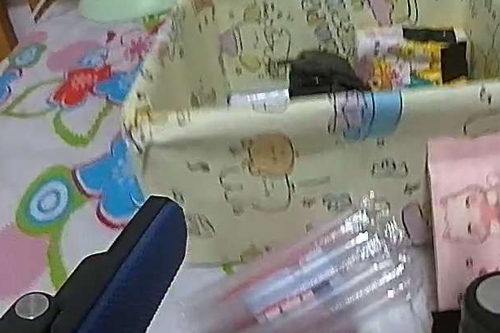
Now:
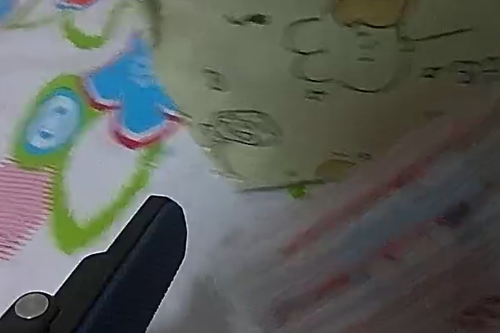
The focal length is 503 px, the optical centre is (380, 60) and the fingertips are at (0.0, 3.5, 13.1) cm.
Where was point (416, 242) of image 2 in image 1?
[297, 303]
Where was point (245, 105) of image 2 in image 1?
[195, 213]
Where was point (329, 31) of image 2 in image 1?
[245, 176]
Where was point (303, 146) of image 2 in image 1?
[229, 240]
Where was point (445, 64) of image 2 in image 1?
[316, 197]
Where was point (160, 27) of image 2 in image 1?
[147, 164]
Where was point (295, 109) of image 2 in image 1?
[224, 218]
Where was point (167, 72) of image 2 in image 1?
[148, 190]
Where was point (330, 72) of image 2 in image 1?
[246, 199]
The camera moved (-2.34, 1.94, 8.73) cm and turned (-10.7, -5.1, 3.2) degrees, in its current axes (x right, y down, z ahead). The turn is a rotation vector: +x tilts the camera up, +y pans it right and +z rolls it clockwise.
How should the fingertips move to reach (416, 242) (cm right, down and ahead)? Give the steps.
Same point in image 1: (297, 303)
Lens distortion: too large to triangulate
Depth ≈ 11.5 cm
Right of the camera ≈ 0.9 cm
Down from the camera ≈ 4.4 cm
Offset = (right, down, depth) - fingertips = (0.9, 4.4, 11.5) - (0.0, 3.5, 13.1) = (0.9, 0.9, -1.6) cm
Would the fingertips close on that exact spot? yes
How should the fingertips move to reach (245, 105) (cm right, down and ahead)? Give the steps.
Same point in image 1: (195, 213)
Lens distortion: too large to triangulate
Depth ≈ 13.2 cm
Right of the camera = (x - centre x) × depth / focal length = (245 - 380) × 13.2 / 503 = -3.5 cm
Down from the camera = (y - centre y) × depth / focal length = (105 - 60) × 13.2 / 503 = 1.2 cm
Offset = (right, down, depth) - fingertips = (-3.5, 1.2, 13.2) - (0.0, 3.5, 13.1) = (-3.5, -2.3, 0.1) cm
Would the fingertips close on that exact spot? no
